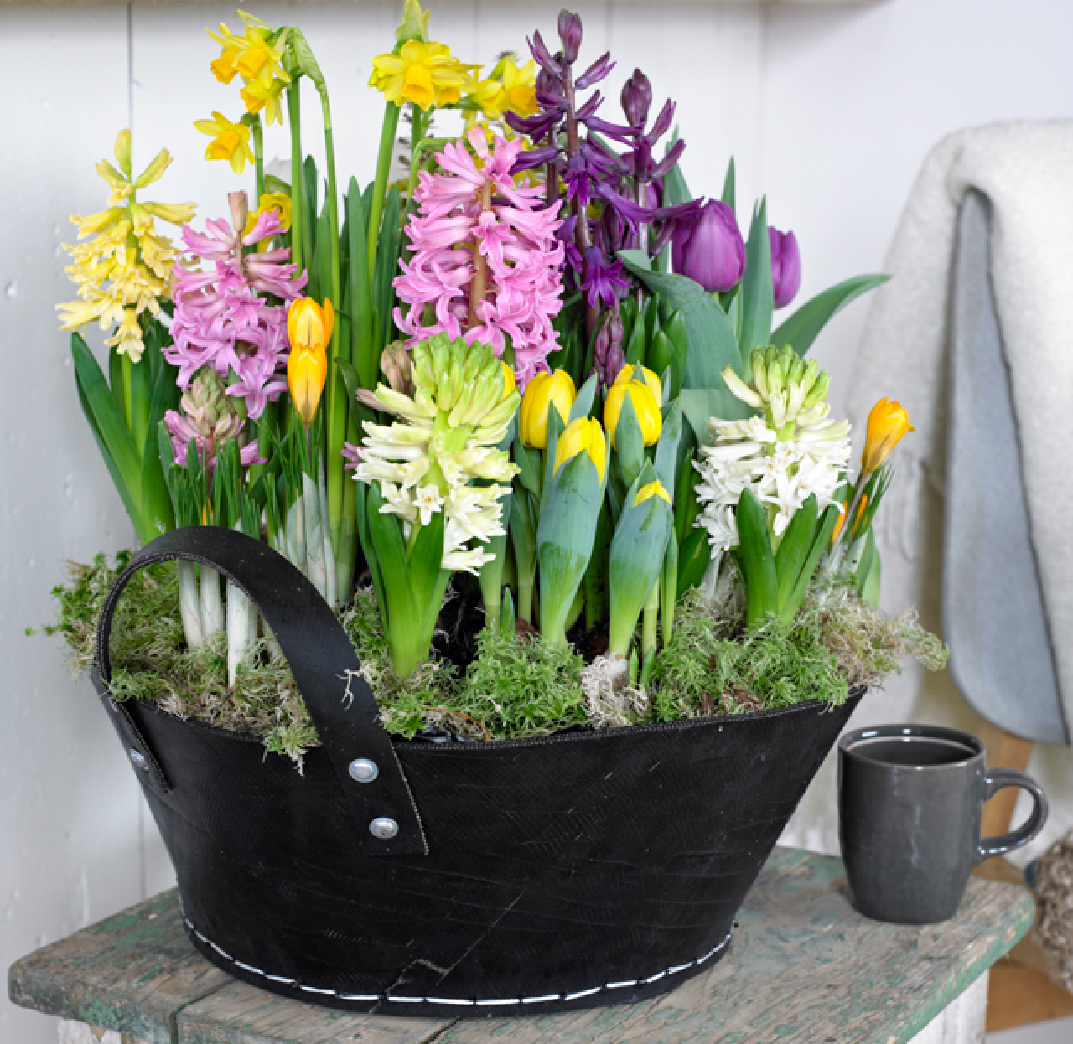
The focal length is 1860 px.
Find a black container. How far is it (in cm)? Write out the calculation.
Pixel: (456, 837)
Endpoints: (141, 783), (758, 870)
Span in the image = √((758 − 141)² + (870 − 783)²) = 623 px
Actual span ≈ 29.8 cm
Distance from the camera = focal length × actual span / span in the image = 1860 × 29.8 / 623 = 89.0 cm
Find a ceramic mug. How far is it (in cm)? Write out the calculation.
Pixel: (919, 818)
Endpoints: (892, 920), (943, 729)
Span in the image = √((943 − 892)² + (920 − 729)²) = 198 px
Actual span ≈ 11.0 cm
Distance from the camera = focal length × actual span / span in the image = 1860 × 11.0 / 198 = 103.3 cm
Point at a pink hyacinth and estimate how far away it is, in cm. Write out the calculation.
Pixel: (488, 242)
Endpoints: (468, 134), (522, 389)
Span in the image = √((522 − 468)² + (389 − 134)²) = 261 px
Actual span ≈ 12.3 cm
Distance from the camera = focal length × actual span / span in the image = 1860 × 12.3 / 261 = 87.7 cm
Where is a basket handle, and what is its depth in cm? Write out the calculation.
Pixel: (309, 667)
Endpoints: (185, 530), (426, 852)
Span in the image = √((426 − 185)² + (852 − 530)²) = 402 px
Actual span ≈ 18.2 cm
Distance from the camera = focal length × actual span / span in the image = 1860 × 18.2 / 402 = 84.2 cm
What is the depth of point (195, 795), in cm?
90.2
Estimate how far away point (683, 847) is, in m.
0.906
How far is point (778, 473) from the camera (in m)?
0.908
